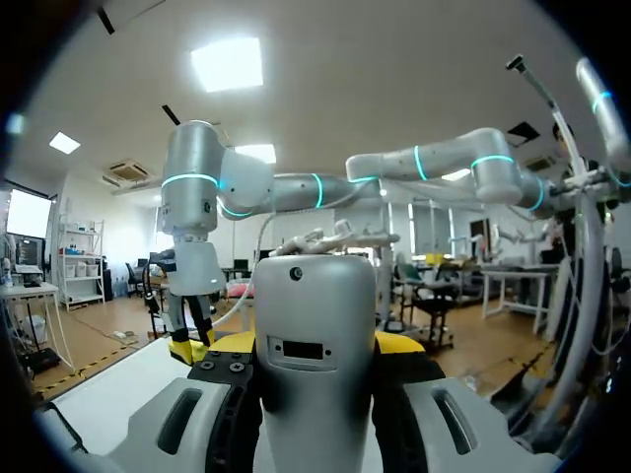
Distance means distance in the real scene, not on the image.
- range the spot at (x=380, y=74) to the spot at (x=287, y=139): 1.61m.
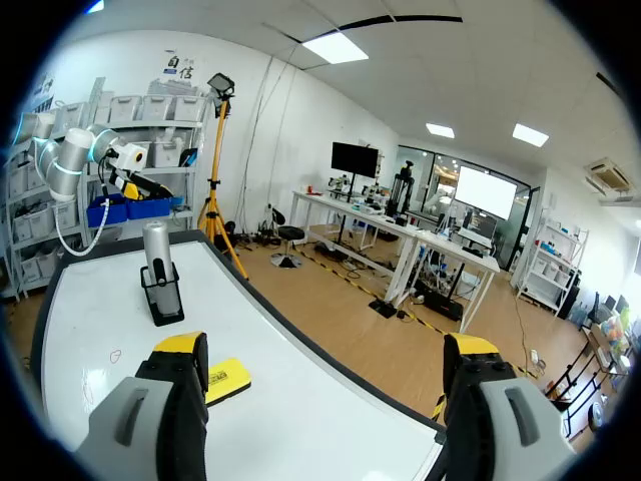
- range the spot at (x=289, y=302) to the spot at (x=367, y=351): 0.75m.
